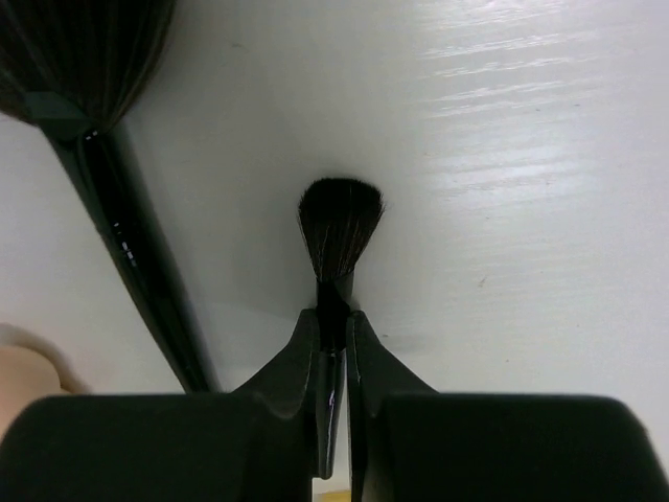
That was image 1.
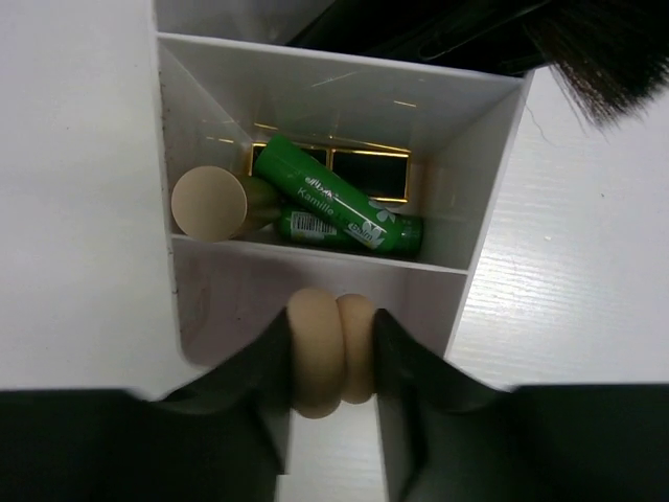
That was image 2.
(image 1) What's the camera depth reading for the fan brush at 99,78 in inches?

3.6 inches

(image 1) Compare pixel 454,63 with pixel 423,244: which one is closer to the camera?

pixel 454,63

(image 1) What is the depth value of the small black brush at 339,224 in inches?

4.6 inches

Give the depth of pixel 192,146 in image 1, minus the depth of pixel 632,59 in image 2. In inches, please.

1.6 inches

